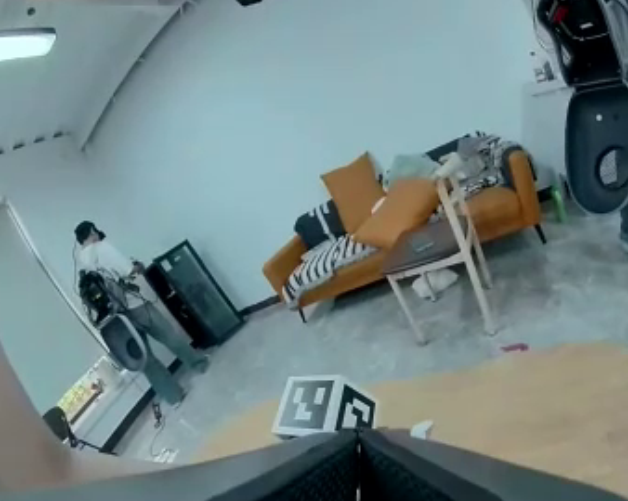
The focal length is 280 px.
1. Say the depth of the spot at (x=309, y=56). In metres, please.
~1.85 metres
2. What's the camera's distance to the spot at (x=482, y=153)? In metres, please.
~1.44 metres
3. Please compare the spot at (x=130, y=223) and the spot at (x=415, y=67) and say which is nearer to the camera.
the spot at (x=415, y=67)
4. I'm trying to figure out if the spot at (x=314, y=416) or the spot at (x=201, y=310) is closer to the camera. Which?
the spot at (x=314, y=416)
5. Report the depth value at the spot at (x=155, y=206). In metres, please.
~2.82 metres
